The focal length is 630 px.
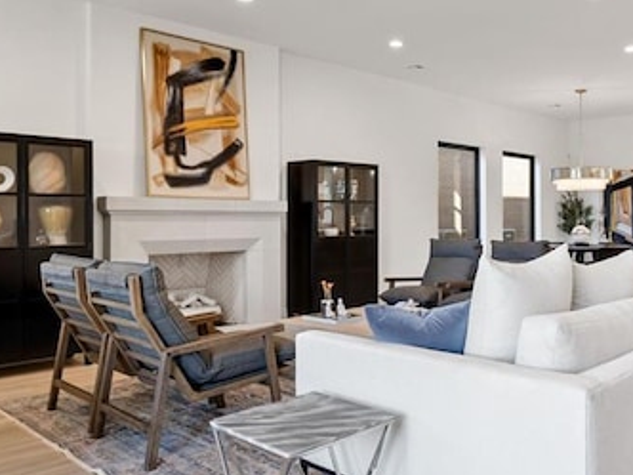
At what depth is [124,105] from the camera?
5545mm

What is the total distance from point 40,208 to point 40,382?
124 centimetres

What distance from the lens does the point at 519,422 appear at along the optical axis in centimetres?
184

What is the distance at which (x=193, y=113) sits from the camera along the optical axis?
5.88 meters

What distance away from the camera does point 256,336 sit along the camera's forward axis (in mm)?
3373

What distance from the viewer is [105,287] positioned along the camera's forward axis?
128 inches

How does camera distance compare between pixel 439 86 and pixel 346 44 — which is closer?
pixel 346 44

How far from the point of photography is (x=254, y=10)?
5327 millimetres

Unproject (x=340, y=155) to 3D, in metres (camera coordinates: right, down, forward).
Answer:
(0.30, -0.93, 7.22)

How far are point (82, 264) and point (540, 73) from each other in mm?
5449

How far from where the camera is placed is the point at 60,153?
5.13 m

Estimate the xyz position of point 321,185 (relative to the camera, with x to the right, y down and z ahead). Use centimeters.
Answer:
(8, -53, 652)

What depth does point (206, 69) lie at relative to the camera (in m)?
5.96

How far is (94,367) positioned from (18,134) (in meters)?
1.79

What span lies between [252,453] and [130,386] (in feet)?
5.40

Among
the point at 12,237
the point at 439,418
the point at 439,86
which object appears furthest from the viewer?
the point at 439,86

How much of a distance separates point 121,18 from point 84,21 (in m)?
0.27

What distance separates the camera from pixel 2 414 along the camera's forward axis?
4.03 metres

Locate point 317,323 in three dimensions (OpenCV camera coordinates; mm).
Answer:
(26, 567, 4267)

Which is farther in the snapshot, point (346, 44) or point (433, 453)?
point (346, 44)

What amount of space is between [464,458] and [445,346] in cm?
43

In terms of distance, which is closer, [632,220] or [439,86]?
[439,86]

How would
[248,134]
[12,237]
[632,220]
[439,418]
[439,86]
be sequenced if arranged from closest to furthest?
[439,418] → [12,237] → [248,134] → [439,86] → [632,220]
